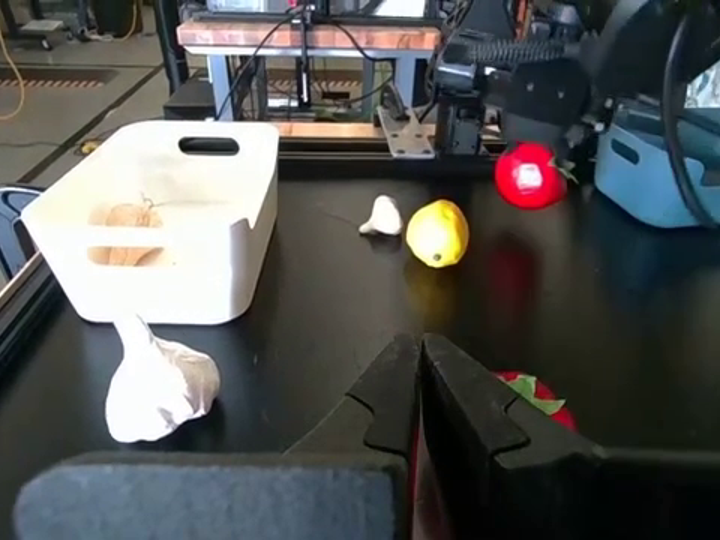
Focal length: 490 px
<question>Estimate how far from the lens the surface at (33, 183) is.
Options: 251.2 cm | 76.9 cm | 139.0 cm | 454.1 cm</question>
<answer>251.2 cm</answer>
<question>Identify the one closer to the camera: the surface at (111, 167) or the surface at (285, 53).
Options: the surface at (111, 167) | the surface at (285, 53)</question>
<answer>the surface at (111, 167)</answer>
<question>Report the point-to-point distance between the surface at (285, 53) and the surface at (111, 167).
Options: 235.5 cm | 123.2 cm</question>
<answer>123.2 cm</answer>
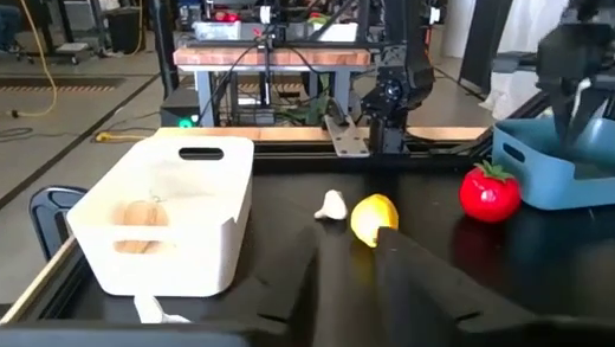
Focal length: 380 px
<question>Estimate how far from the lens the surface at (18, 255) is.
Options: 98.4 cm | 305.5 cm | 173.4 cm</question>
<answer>173.4 cm</answer>
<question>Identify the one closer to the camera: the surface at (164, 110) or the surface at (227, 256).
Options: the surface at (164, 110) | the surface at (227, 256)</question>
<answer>the surface at (227, 256)</answer>
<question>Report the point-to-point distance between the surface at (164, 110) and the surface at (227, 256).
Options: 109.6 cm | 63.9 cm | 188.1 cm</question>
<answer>188.1 cm</answer>
